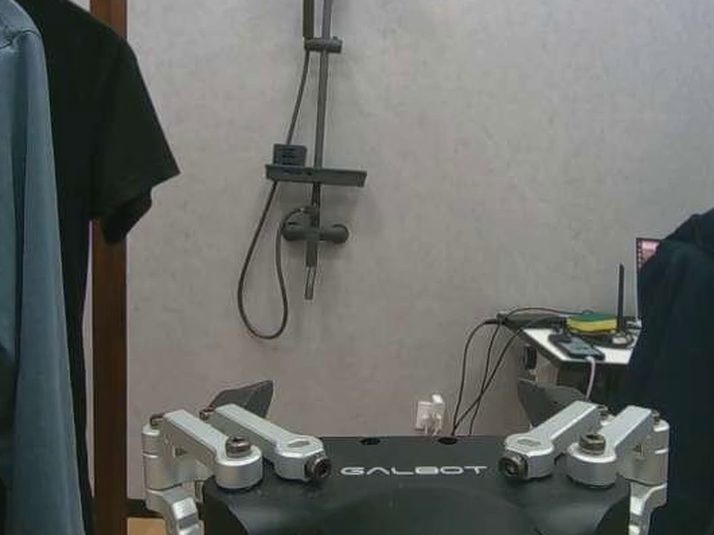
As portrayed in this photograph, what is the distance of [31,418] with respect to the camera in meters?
0.49

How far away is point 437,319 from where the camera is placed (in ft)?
5.40

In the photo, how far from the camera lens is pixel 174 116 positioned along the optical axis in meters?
1.57

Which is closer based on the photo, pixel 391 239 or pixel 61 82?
pixel 61 82

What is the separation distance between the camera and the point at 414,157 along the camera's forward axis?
1.59 meters

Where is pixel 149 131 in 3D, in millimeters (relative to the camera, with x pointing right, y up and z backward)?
(-236, 156, -608)

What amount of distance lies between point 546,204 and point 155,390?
133.8 centimetres

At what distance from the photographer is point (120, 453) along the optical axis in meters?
0.89

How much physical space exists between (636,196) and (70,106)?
1.56m

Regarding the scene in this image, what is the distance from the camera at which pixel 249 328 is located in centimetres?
163.7

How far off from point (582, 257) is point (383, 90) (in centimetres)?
79.5

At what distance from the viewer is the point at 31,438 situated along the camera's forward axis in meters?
0.49

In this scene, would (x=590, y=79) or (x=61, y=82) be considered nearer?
(x=61, y=82)

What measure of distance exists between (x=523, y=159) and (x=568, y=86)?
0.25 metres

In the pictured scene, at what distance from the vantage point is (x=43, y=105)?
491 mm

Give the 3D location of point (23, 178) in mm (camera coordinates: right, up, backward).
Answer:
(-307, 83, -493)

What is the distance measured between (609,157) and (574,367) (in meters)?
0.79

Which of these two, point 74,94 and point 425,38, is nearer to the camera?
point 74,94

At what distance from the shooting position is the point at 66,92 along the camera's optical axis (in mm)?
571

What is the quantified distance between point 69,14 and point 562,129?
138.2 centimetres

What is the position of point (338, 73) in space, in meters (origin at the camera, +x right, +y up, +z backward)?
(-0.054, 0.570, -1.556)
